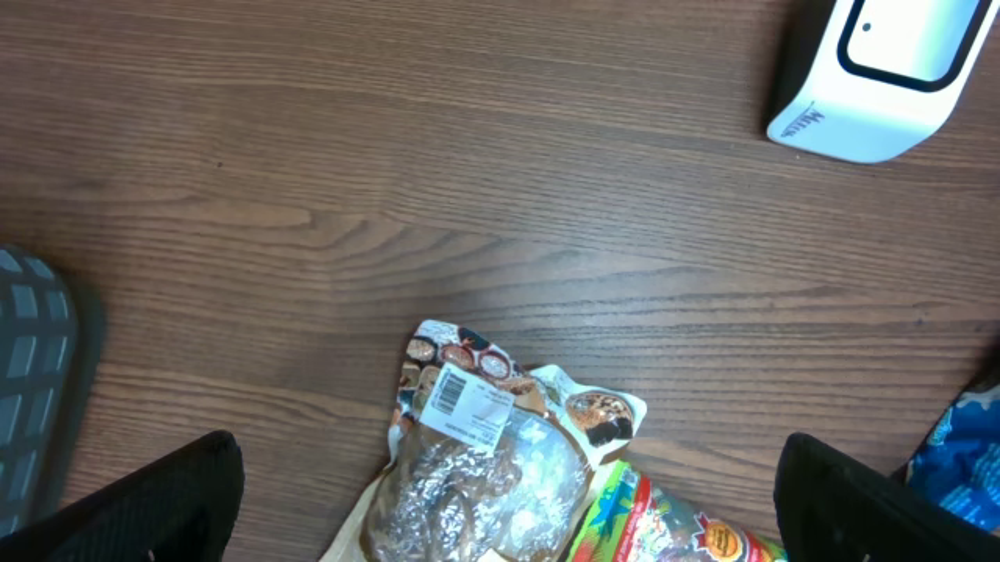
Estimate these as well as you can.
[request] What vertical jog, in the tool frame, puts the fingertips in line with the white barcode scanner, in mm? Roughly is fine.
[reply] up: 64 millimeters
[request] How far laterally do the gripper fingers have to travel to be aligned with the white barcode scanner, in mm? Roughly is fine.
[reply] right: 223 millimeters
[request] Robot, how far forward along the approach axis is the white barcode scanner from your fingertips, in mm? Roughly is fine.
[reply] 256 millimeters
